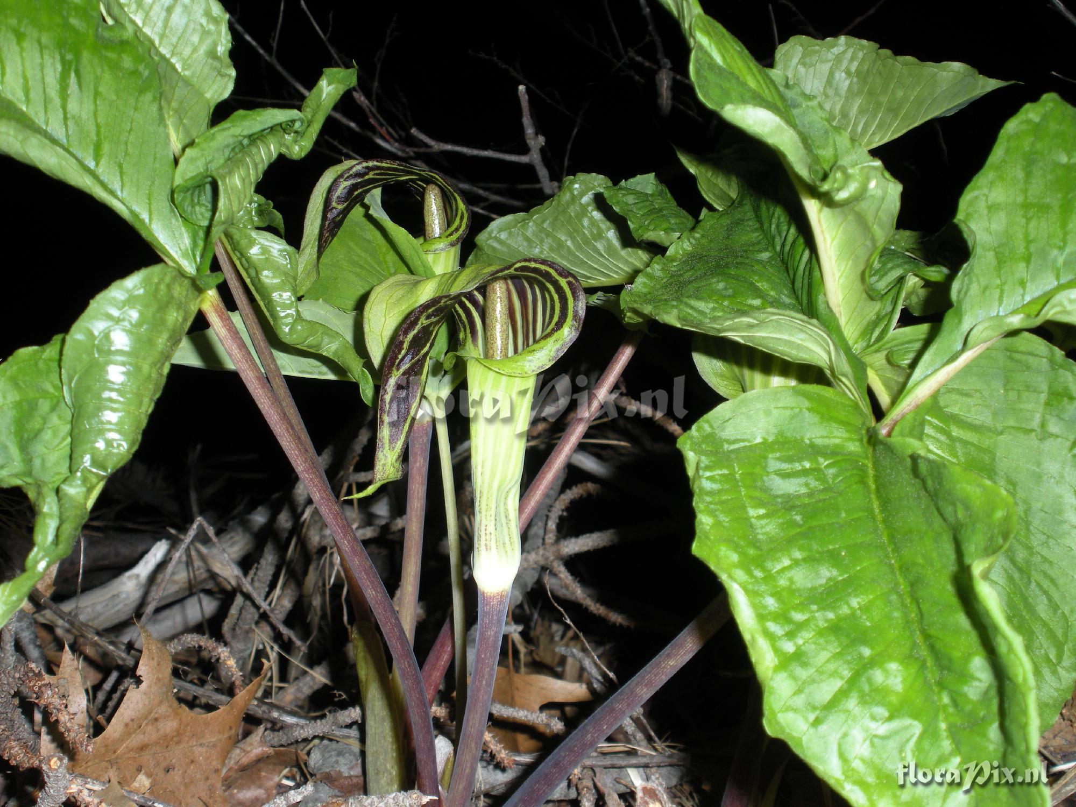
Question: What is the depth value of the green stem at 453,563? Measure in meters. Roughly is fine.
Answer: About 0.27 meters from the camera.

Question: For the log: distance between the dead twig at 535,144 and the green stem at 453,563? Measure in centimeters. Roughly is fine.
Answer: I'd say 18 centimeters.

